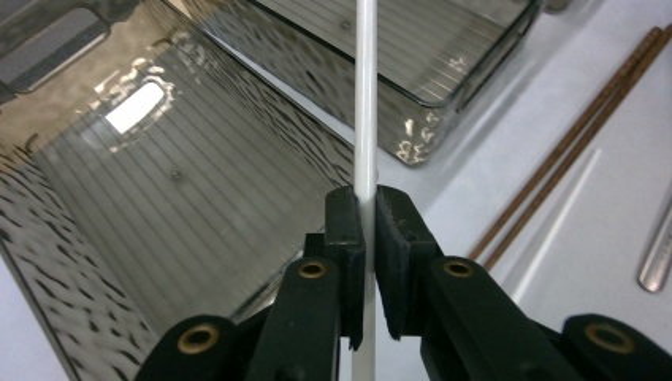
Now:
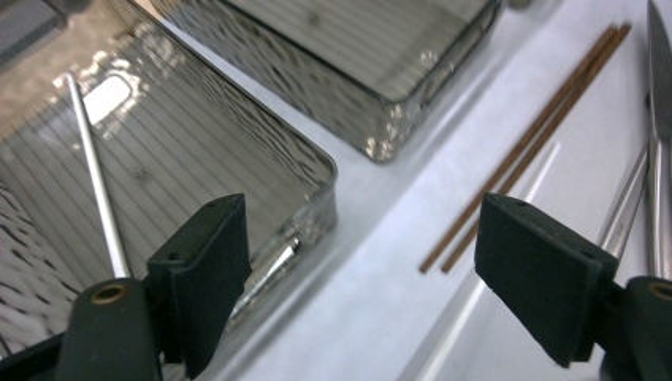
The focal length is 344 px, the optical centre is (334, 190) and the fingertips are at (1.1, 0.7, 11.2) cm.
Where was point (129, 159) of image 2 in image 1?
[165, 161]
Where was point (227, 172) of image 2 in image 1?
[260, 174]
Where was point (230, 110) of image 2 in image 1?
[265, 113]
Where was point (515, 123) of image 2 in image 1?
[553, 127]
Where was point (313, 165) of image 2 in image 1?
[349, 168]
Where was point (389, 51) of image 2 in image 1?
[420, 55]
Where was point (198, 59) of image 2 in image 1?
[238, 63]
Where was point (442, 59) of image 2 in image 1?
[481, 64]
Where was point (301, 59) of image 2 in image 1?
[339, 64]
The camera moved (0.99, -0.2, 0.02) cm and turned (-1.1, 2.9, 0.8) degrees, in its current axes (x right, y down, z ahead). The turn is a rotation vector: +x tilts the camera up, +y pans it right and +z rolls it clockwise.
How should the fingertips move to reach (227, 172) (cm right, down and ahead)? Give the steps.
In image 1: (260, 174)
Lens distortion: small
Corrected for the turn = (260, 174) rotated by (1.1, -2.9, -0.8) degrees = (241, 168)
Disparity in x = 241 - 227 = 14 px
Pixels from centre = 241 - 334 = -93 px
Depth = (focal length * move right - pixels from centre * move ahead) / disparity = (344 * 0.99 - (-93) * 0.02) / 14 = (340.56 - (-1.86)) / 14 = 342.42 / 14 = 24.5 cm
Right of the camera = (x - centre x) * depth / focal length = (227 - 334) * 24.5 / 344 = -7.6 cm
Down from the camera = (y - centre y) * depth / focal length = (172 - 190) * 24.5 / 344 = -1.3 cm
Offset = (right, down, depth) - fingertips = (-7.6, -1.3, 24.5) - (1.1, 0.7, 11.2) = (-8.7, -2.0, 13.3) cm
Is that point where the fingertips would close? no
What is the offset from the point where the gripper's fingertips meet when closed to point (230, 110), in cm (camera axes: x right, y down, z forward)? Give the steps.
In image 1: (265, 113)
Lens distortion: small
Corrected for the turn = (265, 113) rotated by (1.1, -2.9, -0.8) degrees = (245, 106)
Disparity in x = 245 - 230 = 15 px
Pixels from centre = 245 - 334 = -89 px
Depth = (focal length * move right - pixels from centre * move ahead) / disparity = (344 * 0.99 - (-89) * 0.02) / 15 = (340.56 - (-1.78)) / 15 = 342.34 / 15 = 22.8 cm
Right of the camera = (x - centre x) * depth / focal length = (230 - 334) * 22.8 / 344 = -6.9 cm
Down from the camera = (y - centre y) * depth / focal length = (110 - 190) * 22.8 / 344 = -5.3 cm
Offset = (right, down, depth) - fingertips = (-6.9, -5.3, 22.8) - (1.1, 0.7, 11.2) = (-8.0, -6.0, 11.6) cm
Is that point where the fingertips would close? no
